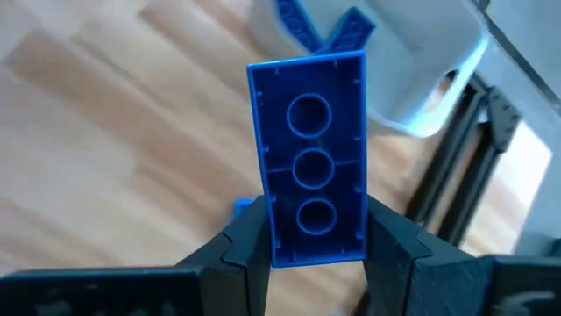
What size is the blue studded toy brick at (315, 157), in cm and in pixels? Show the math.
Physical size: about 6.1 cm
Opposite edges: (305, 57), (327, 262)
Apparent size = sqrt((327 - 305)^2 + (262 - 57)^2) = 206 px
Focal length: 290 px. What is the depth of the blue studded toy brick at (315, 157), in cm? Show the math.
Distance from the camera = focal length * physical size / apparent size = 290 * 6.1 / 206 = 8.6 cm
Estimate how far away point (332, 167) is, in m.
0.083
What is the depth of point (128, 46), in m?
0.238
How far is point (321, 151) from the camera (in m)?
0.082
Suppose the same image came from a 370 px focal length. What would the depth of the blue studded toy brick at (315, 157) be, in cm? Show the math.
Distance from the camera = focal length * physical size / apparent size = 370 * 6.1 / 206 = 11.0 cm
